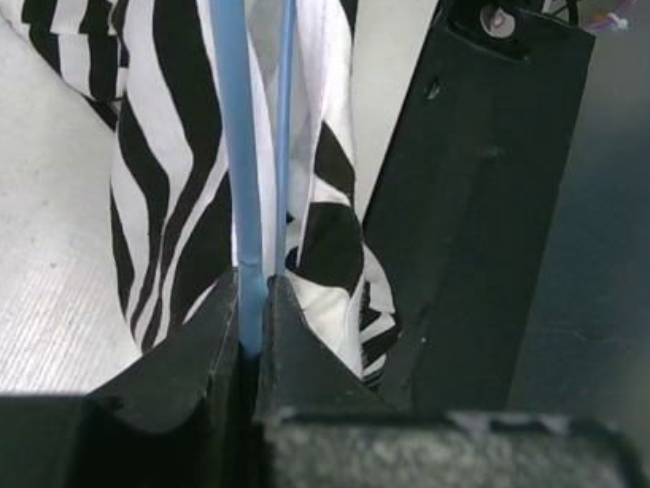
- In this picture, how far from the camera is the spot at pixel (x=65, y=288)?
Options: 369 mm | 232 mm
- 369 mm
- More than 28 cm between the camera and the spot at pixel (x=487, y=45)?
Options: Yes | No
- Yes
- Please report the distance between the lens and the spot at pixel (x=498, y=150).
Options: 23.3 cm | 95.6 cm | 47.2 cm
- 47.2 cm
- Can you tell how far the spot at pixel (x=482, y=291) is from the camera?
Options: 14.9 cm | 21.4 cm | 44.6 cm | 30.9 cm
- 44.6 cm
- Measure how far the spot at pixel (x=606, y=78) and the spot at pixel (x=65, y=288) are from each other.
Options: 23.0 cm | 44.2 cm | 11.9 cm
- 44.2 cm
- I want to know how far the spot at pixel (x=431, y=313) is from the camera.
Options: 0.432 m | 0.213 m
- 0.432 m
